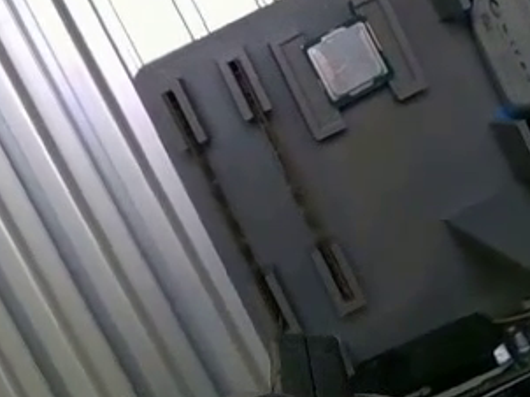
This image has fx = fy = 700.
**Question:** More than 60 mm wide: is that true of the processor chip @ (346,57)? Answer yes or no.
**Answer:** No.

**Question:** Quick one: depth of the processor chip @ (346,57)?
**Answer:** Approx. 35.3 cm.

